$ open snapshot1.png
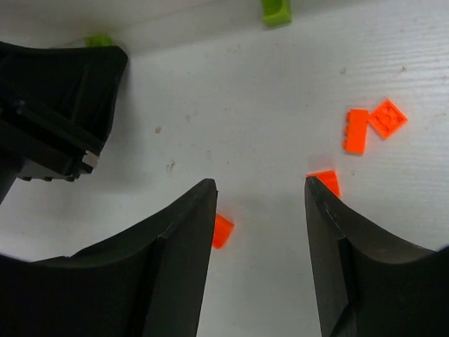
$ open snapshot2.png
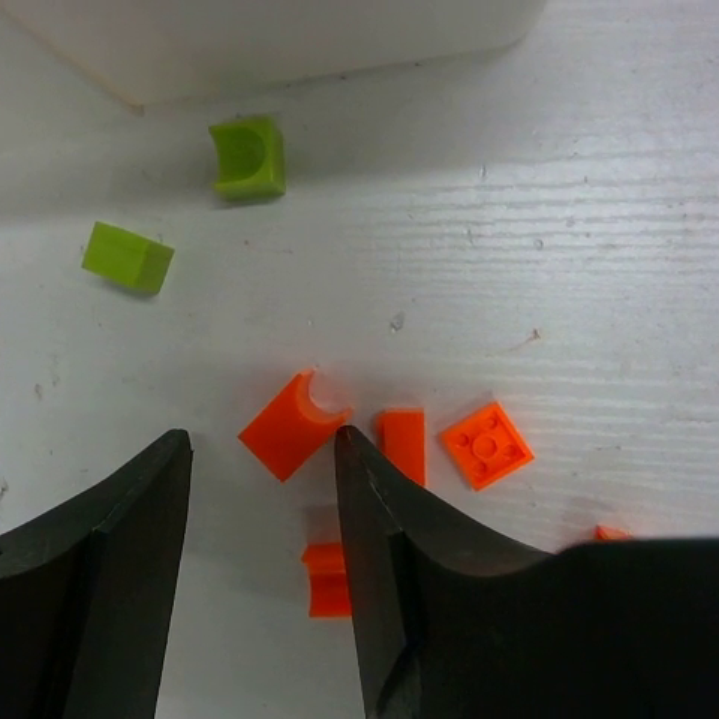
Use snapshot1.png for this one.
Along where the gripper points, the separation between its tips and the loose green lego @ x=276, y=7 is 11 cm.
